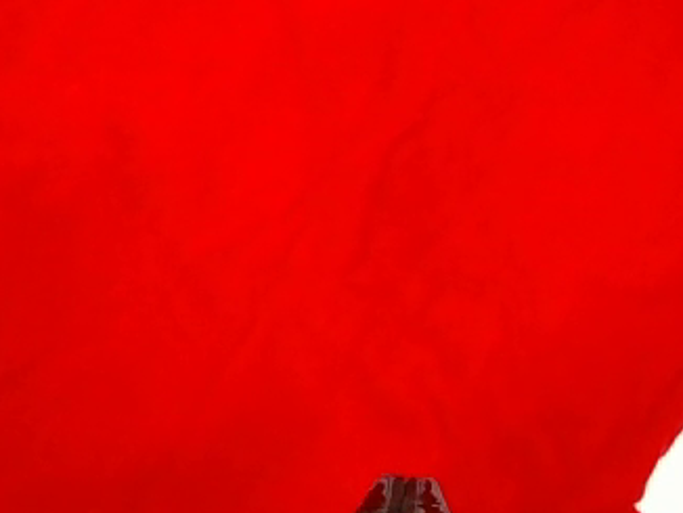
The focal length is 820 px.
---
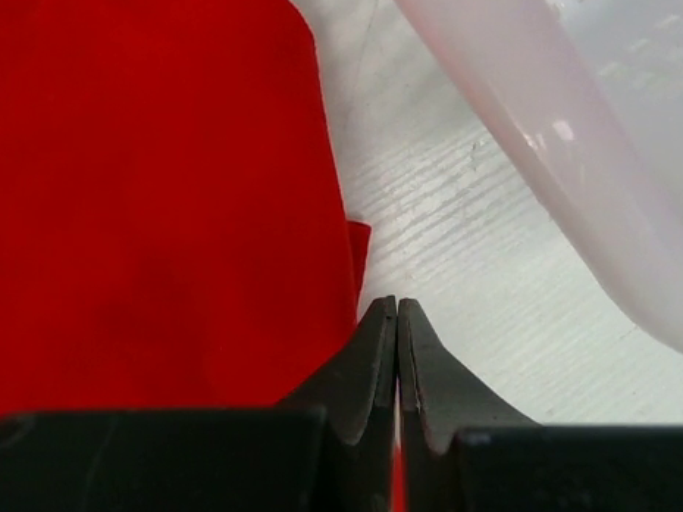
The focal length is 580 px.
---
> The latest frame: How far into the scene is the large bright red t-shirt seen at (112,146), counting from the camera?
Approx. 16.0 cm
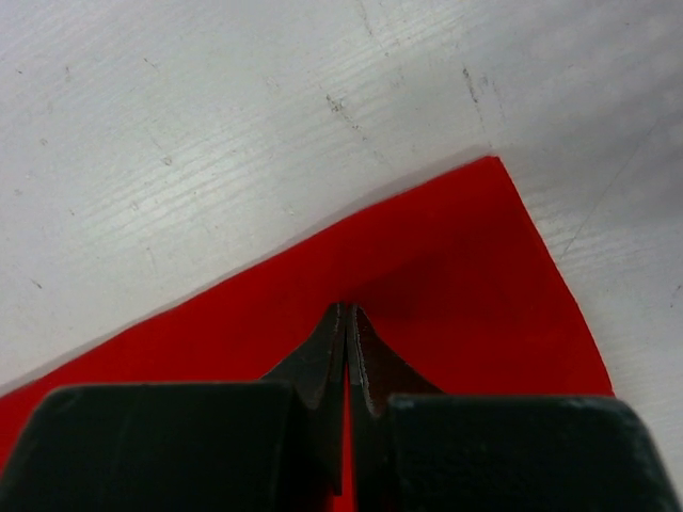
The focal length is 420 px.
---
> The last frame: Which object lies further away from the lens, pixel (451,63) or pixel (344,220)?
Pixel (344,220)
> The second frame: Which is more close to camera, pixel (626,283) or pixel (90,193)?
Pixel (626,283)
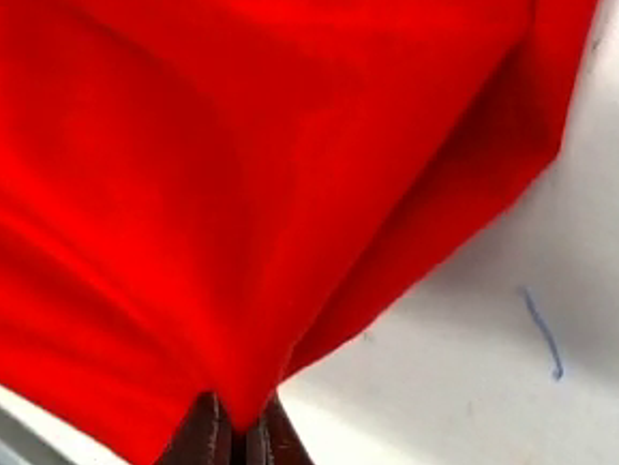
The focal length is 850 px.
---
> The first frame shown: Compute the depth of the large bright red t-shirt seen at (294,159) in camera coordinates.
Approx. 24.6 cm
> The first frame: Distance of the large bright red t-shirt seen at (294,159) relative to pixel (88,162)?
Approx. 5.6 cm
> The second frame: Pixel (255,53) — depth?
Approx. 15.5 cm
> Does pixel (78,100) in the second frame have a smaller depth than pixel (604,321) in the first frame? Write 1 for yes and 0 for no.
1
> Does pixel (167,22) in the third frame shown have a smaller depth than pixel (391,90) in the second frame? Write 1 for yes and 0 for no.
1
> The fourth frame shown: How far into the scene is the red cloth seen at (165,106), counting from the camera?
Approx. 20.5 cm
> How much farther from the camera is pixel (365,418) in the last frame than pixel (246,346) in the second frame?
6.3 cm
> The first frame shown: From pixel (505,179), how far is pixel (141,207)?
Approx. 10.7 cm
